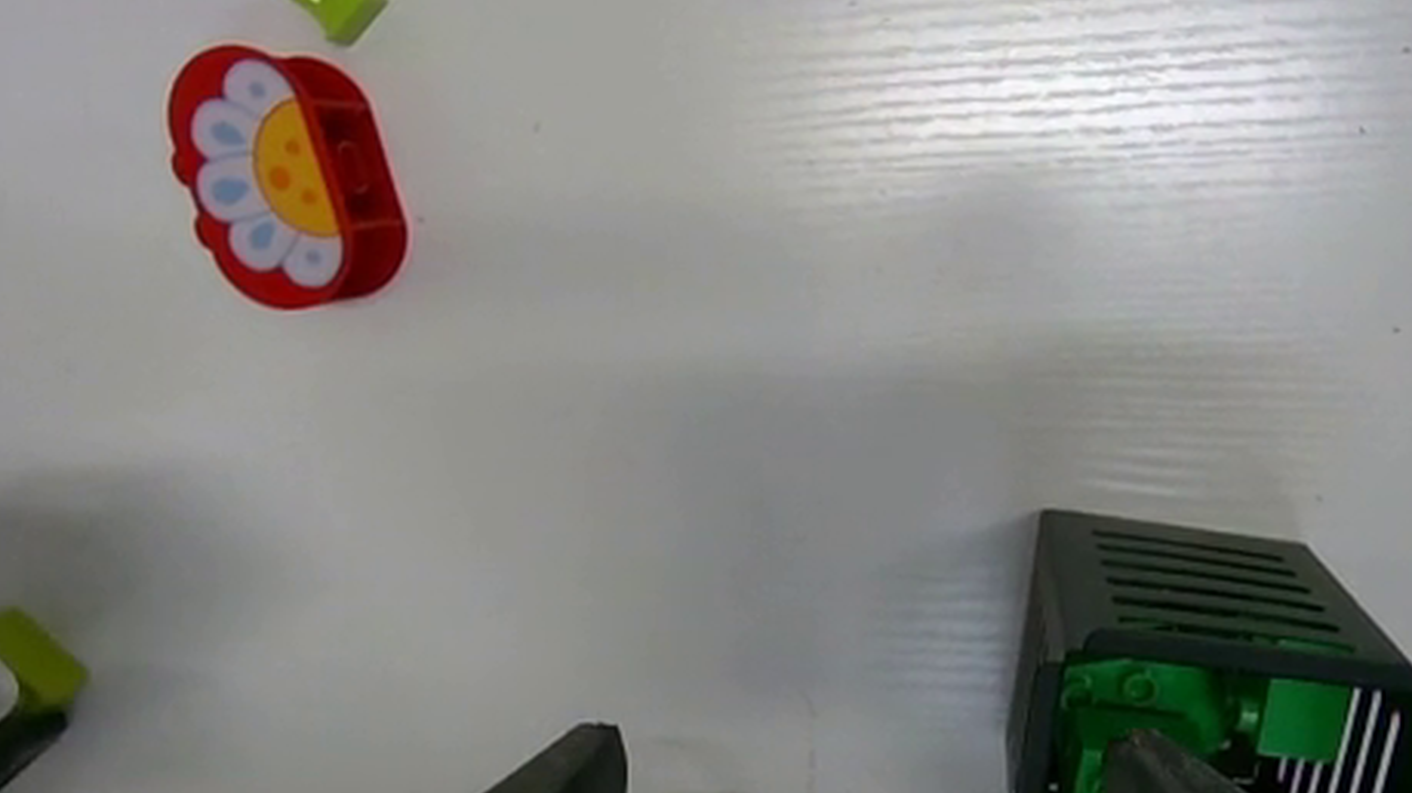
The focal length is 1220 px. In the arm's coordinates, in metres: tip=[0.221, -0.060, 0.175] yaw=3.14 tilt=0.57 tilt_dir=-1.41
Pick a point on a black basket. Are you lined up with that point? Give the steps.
Black basket: at (1124, 588)
Going straight down, the gripper lands at: (941, 442)
Gap right in the image ≈ 0.045 m
Gap up in the image ≈ -0.021 m
Image right, in the arm's axes = (cos(yaw), sin(yaw)) = (cos(3.14), sin(3.14)) = (-1.000, 0.002)
Image up, in the arm's axes = (-sin(yaw), cos(yaw)) = (-0.002, -1.000)
Move = gap right * image right + gap up * image up = 0.045 * (-1.000, 0.002) + (-0.021) * (-0.002, -1.000) = (-0.045, 0.021) m
Target = tip + move = (0.221, -0.060) + (-0.045, 0.021) = (0.176, -0.039) m
Length of the move = sqrt((-0.045)^2 + 0.021^2) = 0.050 m
Lined up (within 0.02 m)? 0.050 >= 0.02, so no
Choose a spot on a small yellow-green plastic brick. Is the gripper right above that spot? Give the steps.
Small yellow-green plastic brick: at (50, 677)
Going straight down, the gripper lands at: (941, 442)
Gap right in the image ≈ -0.275 m
Gap up in the image ≈ -0.074 m
Image right, in the arm's axes = (cos(yaw), sin(yaw)) = (cos(3.14), sin(3.14)) = (-1.000, 0.002)
Image up, in the arm's axes = (-sin(yaw), cos(yaw)) = (-0.002, -1.000)
Move = gap right * image right + gap up * image up = -0.275 * (-1.000, 0.002) + (-0.074) * (-0.002, -1.000) = (0.275, 0.073) m
Target = tip + move = (0.221, -0.060) + (0.275, 0.073) = (0.496, 0.013) m
Length of the move = sqrt(0.275^2 + 0.073^2) = 0.285 m
Lined up (within 0.02 m)? 0.285 >= 0.02, so no
